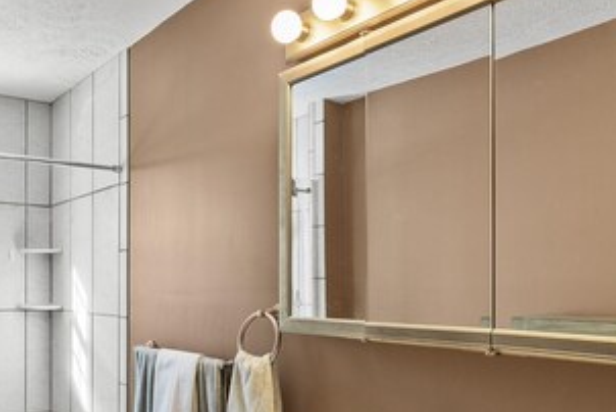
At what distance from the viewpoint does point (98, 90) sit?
9.26 ft

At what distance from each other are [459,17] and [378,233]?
0.48 metres

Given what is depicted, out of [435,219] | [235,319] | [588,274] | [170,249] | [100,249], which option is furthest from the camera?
[100,249]

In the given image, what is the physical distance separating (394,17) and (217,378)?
1100 mm

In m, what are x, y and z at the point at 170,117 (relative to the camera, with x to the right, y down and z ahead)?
(-0.53, -0.33, 2.30)

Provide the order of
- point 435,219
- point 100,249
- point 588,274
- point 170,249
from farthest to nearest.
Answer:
point 100,249, point 170,249, point 435,219, point 588,274

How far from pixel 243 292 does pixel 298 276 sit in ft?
1.01

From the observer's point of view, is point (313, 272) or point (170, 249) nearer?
point (313, 272)

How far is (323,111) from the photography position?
166 cm

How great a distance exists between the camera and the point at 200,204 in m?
2.11

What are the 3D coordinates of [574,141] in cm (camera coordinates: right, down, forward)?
(45, -10, 119)

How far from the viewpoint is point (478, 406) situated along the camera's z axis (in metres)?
1.29

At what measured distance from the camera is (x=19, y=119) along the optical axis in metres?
3.17

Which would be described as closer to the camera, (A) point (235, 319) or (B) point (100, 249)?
(A) point (235, 319)

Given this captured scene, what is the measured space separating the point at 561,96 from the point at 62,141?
8.53 feet

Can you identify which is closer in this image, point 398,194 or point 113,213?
point 398,194

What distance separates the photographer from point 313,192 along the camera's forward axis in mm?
1660

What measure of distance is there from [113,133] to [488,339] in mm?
1994

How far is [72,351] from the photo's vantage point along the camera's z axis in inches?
113

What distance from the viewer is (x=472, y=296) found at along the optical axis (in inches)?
50.8

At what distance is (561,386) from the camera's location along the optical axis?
119 centimetres

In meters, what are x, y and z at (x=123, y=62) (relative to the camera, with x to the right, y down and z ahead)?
(-0.82, -0.63, 2.63)

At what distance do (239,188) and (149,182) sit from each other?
24.4 inches
